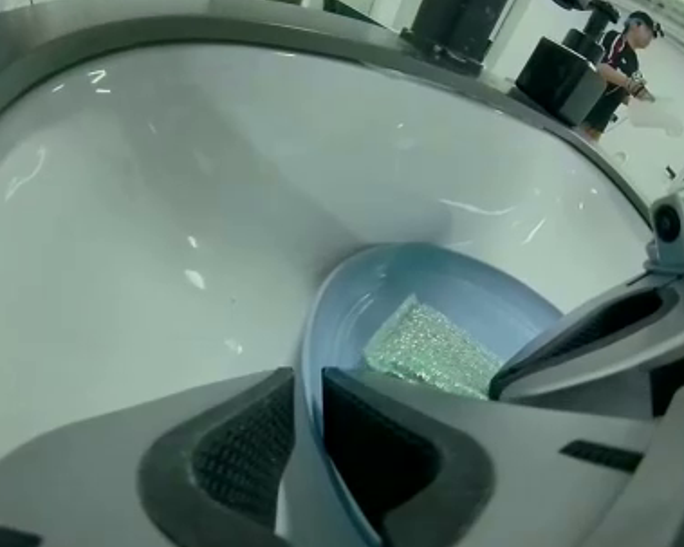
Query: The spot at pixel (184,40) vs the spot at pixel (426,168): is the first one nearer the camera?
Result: yes
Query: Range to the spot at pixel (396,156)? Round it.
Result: Depth: 16 cm.
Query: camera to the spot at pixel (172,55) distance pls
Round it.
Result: Approximately 8 cm.
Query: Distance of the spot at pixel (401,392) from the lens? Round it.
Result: Around 9 cm.
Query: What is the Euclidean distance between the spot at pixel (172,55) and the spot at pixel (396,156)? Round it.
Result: Just about 14 cm.
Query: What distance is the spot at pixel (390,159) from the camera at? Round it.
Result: It's roughly 16 cm from the lens.
